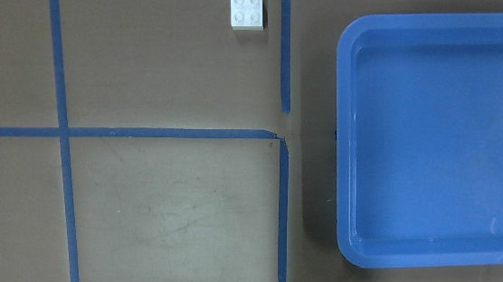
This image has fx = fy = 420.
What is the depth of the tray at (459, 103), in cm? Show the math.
True size ≈ 26.6 cm
Edge pixels: (458, 14), (458, 264)
Size in the image = 264 - 14 = 250 px
Distance from the camera = focal length × true size / size in the image = 420 × 26.6 / 250 = 44.7 cm
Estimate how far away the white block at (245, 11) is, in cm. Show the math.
True size ≈ 3.3 cm
Edge pixels: (231, 11), (262, 11)
Size in the image = 262 - 231 = 31 px
Distance from the camera = focal length × true size / size in the image = 420 × 3.3 / 31 = 44.7 cm
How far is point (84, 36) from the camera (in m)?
0.442
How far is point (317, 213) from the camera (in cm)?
48.4
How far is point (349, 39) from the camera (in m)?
0.420
